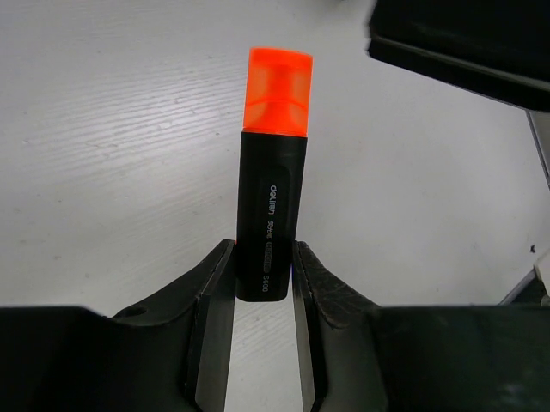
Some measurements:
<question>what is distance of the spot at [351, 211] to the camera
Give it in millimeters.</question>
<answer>326 mm</answer>
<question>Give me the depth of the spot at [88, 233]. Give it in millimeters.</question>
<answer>219 mm</answer>
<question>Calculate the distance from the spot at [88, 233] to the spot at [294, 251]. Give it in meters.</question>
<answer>0.160 m</answer>
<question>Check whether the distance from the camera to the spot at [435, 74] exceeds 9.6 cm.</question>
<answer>Yep</answer>
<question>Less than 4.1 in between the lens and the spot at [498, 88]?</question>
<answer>Nope</answer>
